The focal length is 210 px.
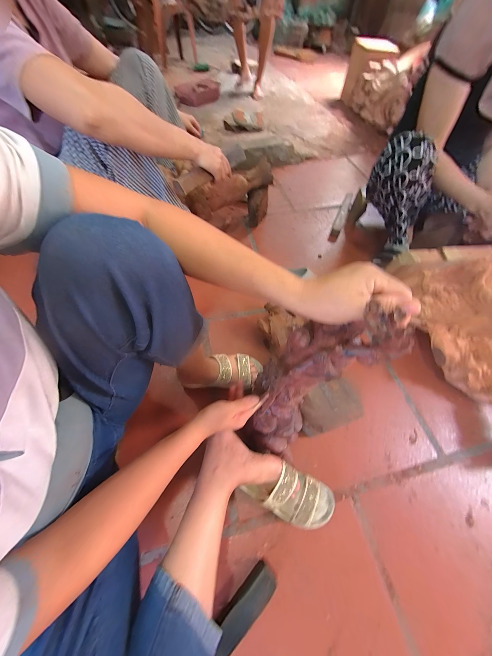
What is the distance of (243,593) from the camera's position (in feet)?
1.228

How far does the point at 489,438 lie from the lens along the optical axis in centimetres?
53.3

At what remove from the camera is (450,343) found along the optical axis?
553mm

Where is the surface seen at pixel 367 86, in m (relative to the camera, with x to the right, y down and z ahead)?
(0.821, -1.630, 1.426)

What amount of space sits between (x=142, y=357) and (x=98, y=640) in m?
0.324

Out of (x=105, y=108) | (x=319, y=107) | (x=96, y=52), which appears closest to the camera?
(x=105, y=108)

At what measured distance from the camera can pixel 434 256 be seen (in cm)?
54.9

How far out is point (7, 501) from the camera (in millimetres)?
173

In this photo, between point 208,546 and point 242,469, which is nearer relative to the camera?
point 208,546

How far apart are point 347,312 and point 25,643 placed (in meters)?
0.424

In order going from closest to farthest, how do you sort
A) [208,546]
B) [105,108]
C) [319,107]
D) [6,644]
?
1. [6,644]
2. [208,546]
3. [105,108]
4. [319,107]

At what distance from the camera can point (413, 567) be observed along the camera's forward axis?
426 millimetres

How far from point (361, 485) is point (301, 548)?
7.09 inches

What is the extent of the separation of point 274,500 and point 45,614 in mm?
333

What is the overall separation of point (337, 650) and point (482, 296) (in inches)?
31.12

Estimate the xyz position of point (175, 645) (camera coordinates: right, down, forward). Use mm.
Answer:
(-82, 367, 244)

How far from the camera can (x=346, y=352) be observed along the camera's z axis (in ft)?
0.799

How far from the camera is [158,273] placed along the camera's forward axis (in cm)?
20.4

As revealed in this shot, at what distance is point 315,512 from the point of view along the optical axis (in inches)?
16.75

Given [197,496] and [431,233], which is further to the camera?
[431,233]

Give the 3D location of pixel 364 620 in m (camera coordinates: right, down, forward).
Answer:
(0.213, 0.525, 0.379)

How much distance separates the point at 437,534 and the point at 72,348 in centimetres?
75.2

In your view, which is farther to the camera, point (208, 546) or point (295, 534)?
point (295, 534)
